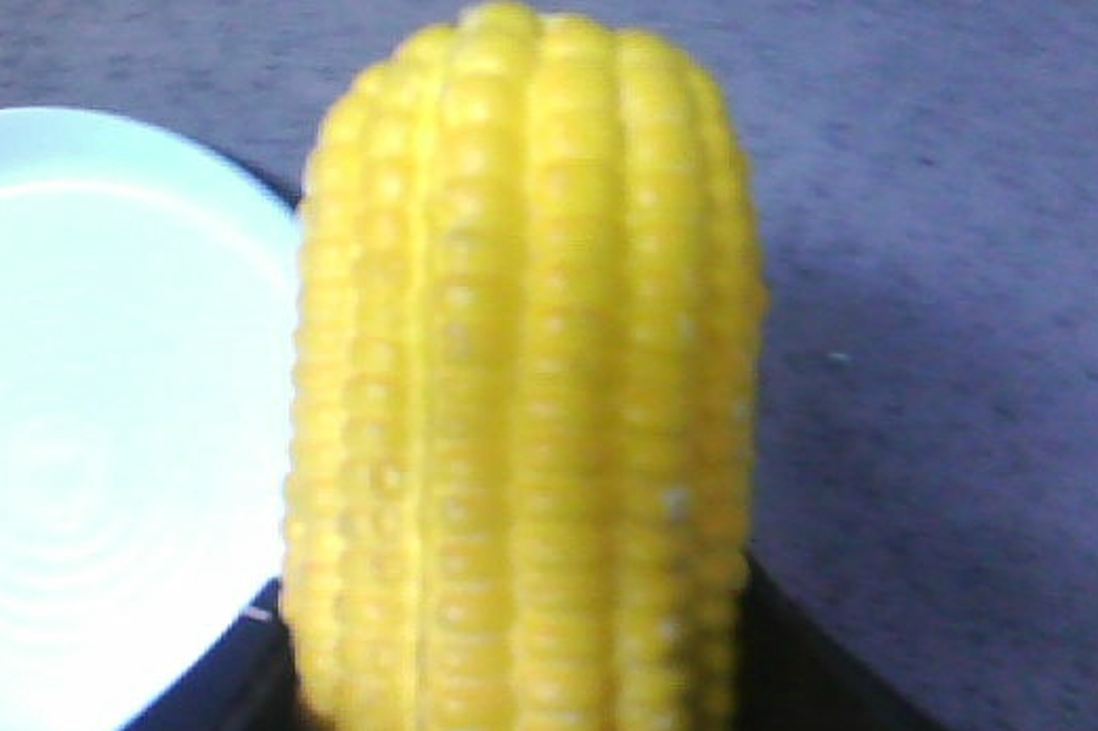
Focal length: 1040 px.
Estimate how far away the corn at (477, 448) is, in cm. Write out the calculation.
Actual size: about 4.3 cm
Endpoints: (294, 439), (748, 463)
Size in the image = sqrt((748 - 294)^2 + (463 - 439)^2) = 455 px
Distance = focal length * actual size / size in the image = 1040 * 4.3 / 455 = 9.8 cm
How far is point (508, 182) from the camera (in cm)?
9.2
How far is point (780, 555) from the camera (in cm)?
25.7
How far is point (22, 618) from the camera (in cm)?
26.3
